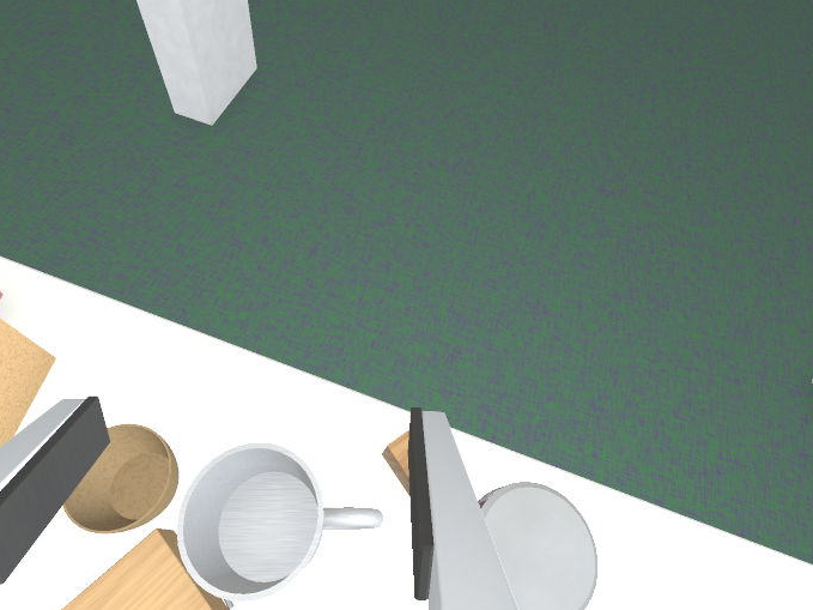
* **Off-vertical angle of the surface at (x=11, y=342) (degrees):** 0 deg
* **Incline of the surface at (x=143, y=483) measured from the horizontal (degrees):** 0 deg
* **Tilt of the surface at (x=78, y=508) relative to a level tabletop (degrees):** 84 deg
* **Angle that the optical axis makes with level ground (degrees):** 62 deg
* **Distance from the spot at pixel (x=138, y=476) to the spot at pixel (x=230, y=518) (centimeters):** 7 centimetres
